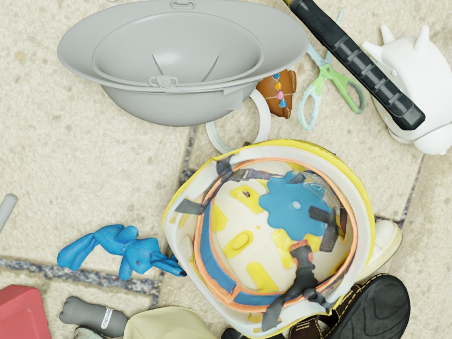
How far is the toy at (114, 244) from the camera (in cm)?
64.3
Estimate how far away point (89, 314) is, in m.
0.656
